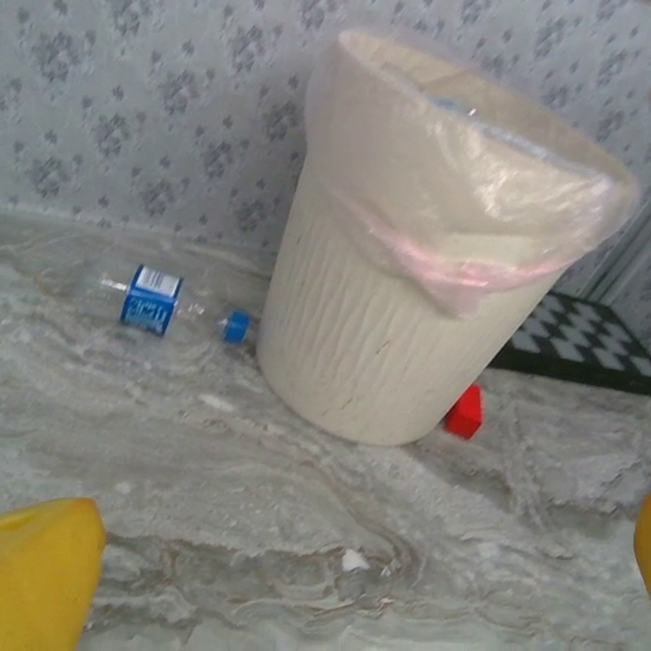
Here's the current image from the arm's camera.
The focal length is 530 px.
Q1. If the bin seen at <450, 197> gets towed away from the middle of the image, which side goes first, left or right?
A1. Right

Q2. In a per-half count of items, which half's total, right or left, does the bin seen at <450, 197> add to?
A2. Right

